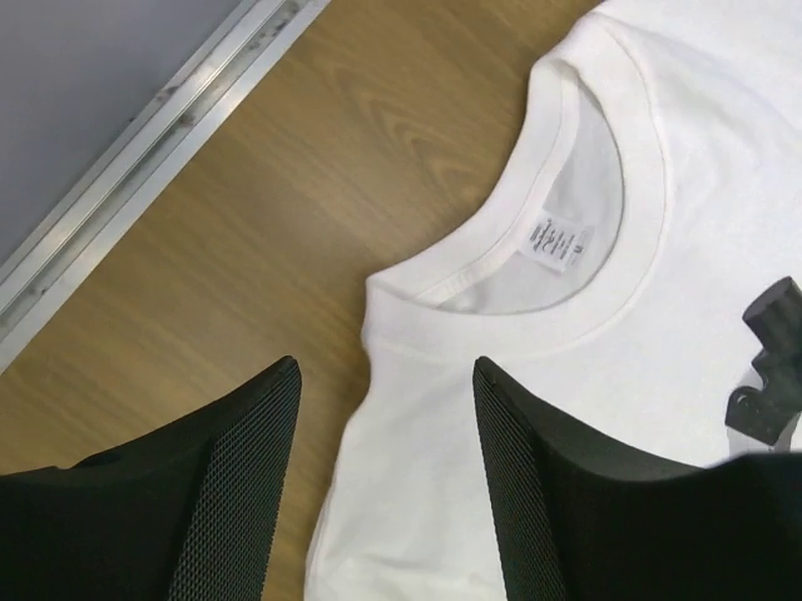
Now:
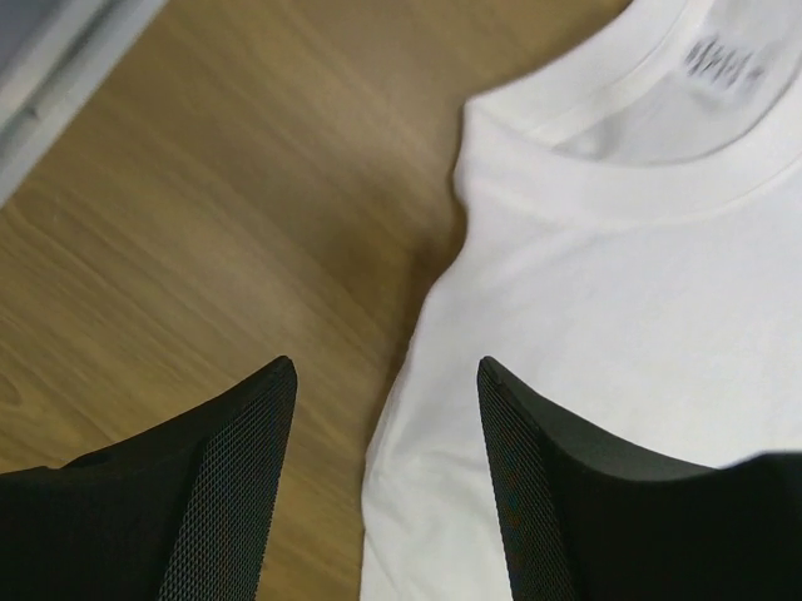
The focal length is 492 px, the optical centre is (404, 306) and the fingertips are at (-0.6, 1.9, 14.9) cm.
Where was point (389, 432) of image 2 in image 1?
[322, 540]
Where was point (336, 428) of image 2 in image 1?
[280, 537]
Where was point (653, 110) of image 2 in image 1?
[511, 276]
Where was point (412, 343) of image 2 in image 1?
[337, 464]
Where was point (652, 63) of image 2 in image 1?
[506, 241]
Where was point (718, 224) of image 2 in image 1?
[576, 355]
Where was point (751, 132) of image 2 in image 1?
[591, 283]
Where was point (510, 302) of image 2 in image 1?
[413, 428]
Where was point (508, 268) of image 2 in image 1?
[408, 401]
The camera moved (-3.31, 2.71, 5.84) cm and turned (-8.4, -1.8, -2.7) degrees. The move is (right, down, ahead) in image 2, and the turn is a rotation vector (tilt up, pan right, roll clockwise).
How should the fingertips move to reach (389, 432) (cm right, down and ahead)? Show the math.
In image 1: (322, 540)
Lens distortion: small
Corrected for the turn = (322, 540) rotated by (8.4, 1.8, 2.7) degrees = (333, 452)
Parallax in x = 333 - 389 = -56 px
Pixels from centre = 333 - 404 = -71 px
Depth = (focal length * move right - pixels from centre * move ahead) / parallax = (492 * (-3.31) - (-71) * 5.84) / (-56) = (-1628.52 - (-414.64)) / (-56) = -1213.88 / (-56) = 21.7 cm
Right of the camera = (x - centre x) * depth / focal length = (389 - 404) * 21.7 / 492 = -0.7 cm
Down from the camera = (y - centre y) * depth / focal length = (432 - 306) * 21.7 / 492 = 5.6 cm
Offset = (right, down, depth) - fingertips = (-0.7, 5.6, 21.7) - (-0.6, 1.9, 14.9) = (-0.1, 3.7, 6.8) cm
Between the fingers? no
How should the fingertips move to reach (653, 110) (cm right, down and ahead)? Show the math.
In image 1: (511, 276)
Lens distortion: small
Corrected for the turn = (511, 276) rotated by (8.4, 1.8, 2.7) degrees = (533, 208)
Parallax in x = 533 - 653 = -120 px
Pixels from centre = 533 - 404 = 129 px
Depth = (focal length * move right - pixels from centre * move ahead) / parallax = (492 * (-3.31) - 129 * 5.84) / (-120) = (-1628.52 - 753.36) / (-120) = -2381.88 / (-120) = 19.8 cm
Right of the camera ≈ 10.2 cm
Down from the camera ≈ -8.0 cm
Offset = (right, down, depth) - fingertips = (10.2, -8.0, 19.8) - (-0.6, 1.9, 14.9) = (10.8, -9.9, 4.9) cm
Between the fingers? no
